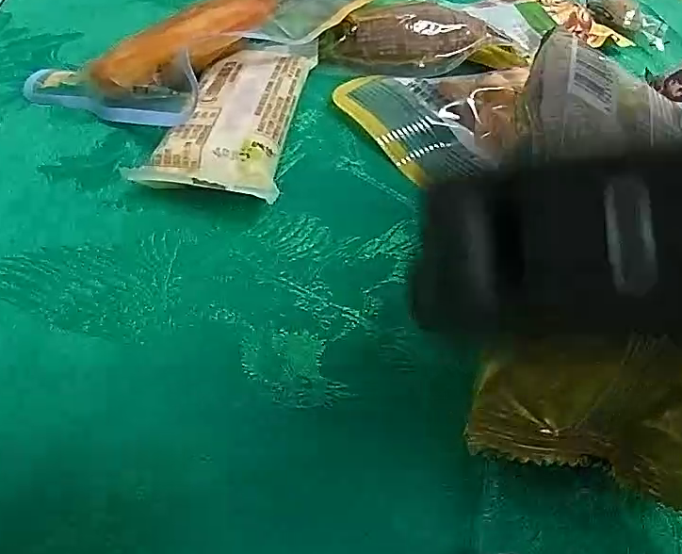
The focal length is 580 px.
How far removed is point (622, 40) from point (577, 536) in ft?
1.01

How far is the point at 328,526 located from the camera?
11.0cm

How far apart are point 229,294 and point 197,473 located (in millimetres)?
49

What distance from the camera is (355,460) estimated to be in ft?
0.40

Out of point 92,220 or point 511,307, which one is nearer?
point 511,307

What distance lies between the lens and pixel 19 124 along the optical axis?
0.608ft

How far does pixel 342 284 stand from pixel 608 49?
11.07 inches

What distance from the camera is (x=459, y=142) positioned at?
0.621 feet

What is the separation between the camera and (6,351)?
0.404 ft

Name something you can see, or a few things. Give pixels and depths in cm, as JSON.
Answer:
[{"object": "brown sausage-shaped pack", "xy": [410, 35], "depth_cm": 21.8}, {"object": "orange pack", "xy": [183, 35], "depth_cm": 19.2}, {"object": "green bedspread", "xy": [173, 407], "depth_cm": 12.1}, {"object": "pale bar", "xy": [231, 120], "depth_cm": 16.9}]

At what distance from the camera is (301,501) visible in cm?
11.2

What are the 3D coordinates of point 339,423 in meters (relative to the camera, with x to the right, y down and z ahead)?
(0.000, 0.032, 0.126)

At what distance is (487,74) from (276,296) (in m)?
0.13

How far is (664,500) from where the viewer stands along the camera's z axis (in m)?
0.11

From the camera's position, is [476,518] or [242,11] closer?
[476,518]

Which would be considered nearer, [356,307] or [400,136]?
[356,307]

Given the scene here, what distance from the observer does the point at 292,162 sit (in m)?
0.18

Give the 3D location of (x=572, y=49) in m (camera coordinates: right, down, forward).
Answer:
(0.065, -0.064, 0.141)
